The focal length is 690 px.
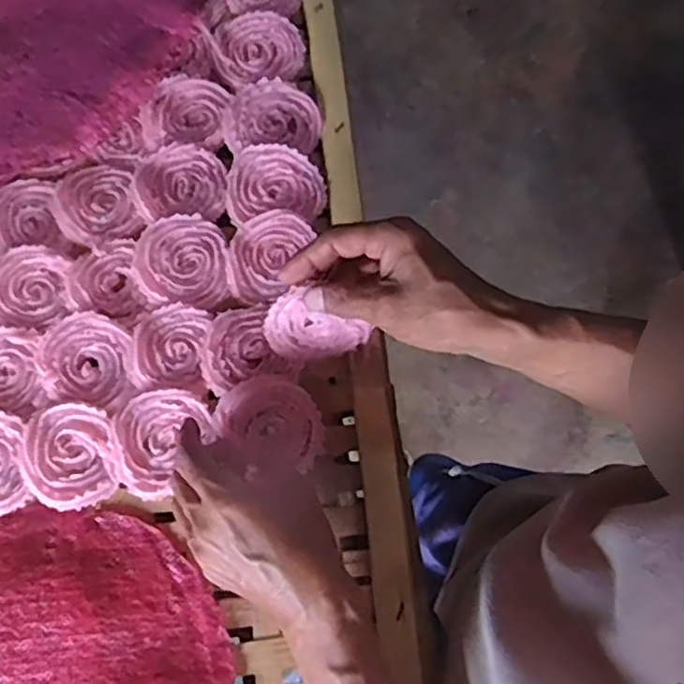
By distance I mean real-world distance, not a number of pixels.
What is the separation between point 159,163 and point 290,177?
10.7 centimetres

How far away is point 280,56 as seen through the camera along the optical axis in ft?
1.925

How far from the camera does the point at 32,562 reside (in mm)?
470

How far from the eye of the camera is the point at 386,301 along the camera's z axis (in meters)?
0.407

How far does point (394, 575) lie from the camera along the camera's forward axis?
46.8 centimetres

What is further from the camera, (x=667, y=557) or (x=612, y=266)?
(x=612, y=266)

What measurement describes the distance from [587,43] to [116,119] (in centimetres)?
137.1

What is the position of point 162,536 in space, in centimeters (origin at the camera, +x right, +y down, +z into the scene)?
(-12.5, 13.6, 47.9)

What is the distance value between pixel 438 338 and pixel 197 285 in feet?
0.683

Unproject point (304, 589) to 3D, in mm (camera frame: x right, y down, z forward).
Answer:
(-22, 145, 400)

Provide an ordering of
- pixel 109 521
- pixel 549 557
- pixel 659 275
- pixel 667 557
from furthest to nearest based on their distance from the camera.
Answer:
pixel 659 275, pixel 109 521, pixel 549 557, pixel 667 557

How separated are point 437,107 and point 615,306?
1.963ft

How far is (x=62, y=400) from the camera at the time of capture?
1.644 feet

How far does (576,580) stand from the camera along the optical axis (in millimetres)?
391

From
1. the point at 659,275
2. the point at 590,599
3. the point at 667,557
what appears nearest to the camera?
the point at 667,557

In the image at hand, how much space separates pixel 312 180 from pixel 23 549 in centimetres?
34.5

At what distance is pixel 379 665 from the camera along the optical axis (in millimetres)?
401

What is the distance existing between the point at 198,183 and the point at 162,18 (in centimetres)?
15.8

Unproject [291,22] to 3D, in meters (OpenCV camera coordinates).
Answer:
(-0.043, -0.276, 0.594)

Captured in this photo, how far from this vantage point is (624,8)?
1.568 meters

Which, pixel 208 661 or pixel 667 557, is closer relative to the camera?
pixel 667 557

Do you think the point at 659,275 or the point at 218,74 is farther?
the point at 659,275

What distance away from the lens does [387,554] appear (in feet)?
1.556
